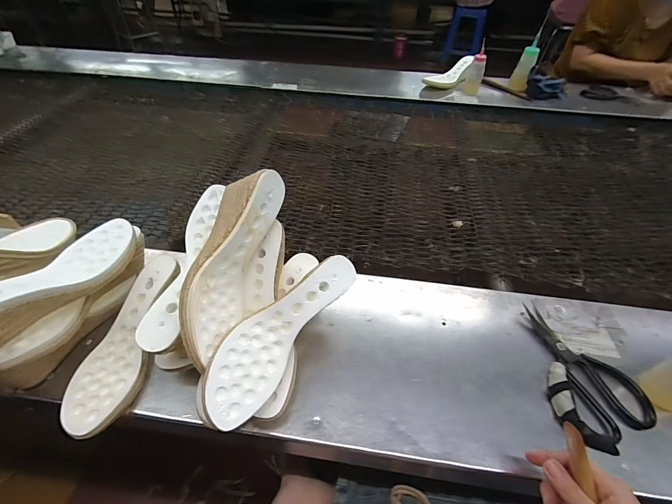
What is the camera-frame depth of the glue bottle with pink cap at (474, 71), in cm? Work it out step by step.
Edge pixels: (485, 39), (464, 94)
Physical span across the view ~ 19.0 cm
Span in pixels = sqrt((485 - 464)**2 + (94 - 39)**2) = 59 px
Focal length ~ 320 px
Depth = focal length * physical span / span in pixels = 320 * 19.0 / 59 = 103.1 cm
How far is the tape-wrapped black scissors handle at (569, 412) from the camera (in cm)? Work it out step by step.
Edge pixels: (546, 375), (619, 454)
Physical span across the view ~ 13.2 cm
Span in pixels = sqrt((619 - 546)**2 + (454 - 375)**2) = 108 px
Depth = focal length * physical span / span in pixels = 320 * 13.2 / 108 = 39.1 cm
